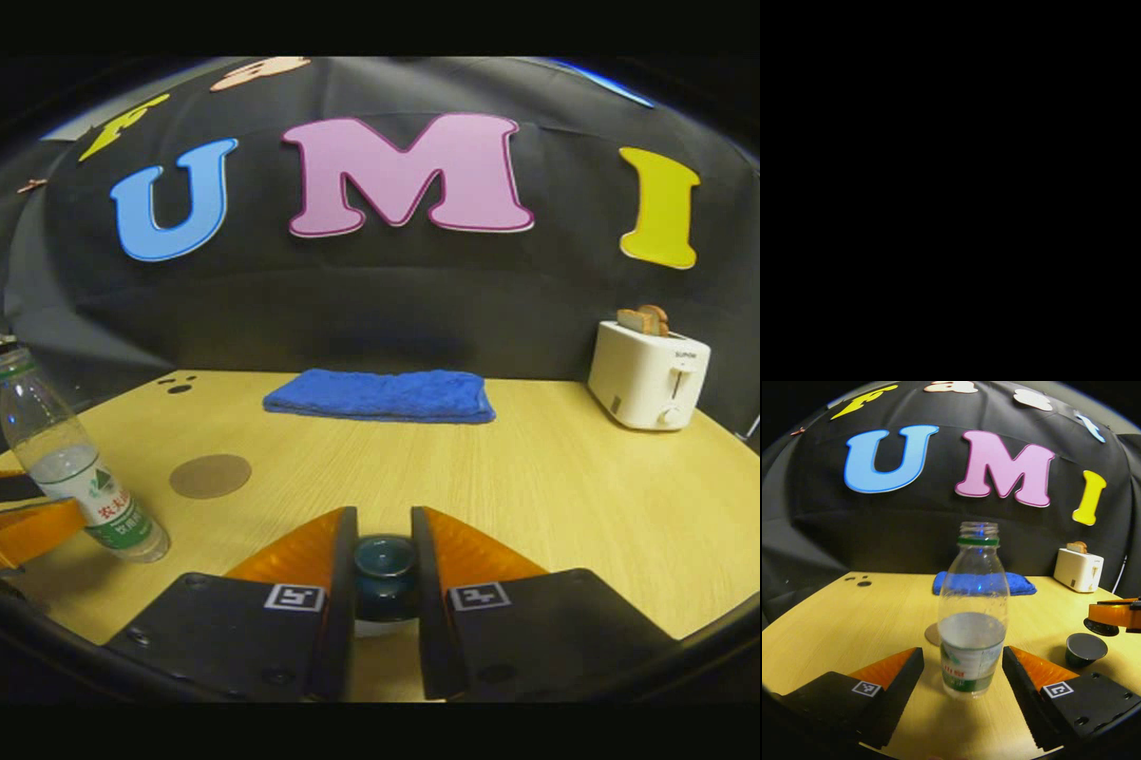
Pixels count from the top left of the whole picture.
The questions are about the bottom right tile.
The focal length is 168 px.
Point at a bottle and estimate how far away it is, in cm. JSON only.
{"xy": [972, 612], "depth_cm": 11.5}
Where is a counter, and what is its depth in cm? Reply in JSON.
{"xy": [849, 623], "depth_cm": 27.4}
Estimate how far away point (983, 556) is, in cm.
11.1
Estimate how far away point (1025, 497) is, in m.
0.48
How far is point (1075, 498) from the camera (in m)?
0.50
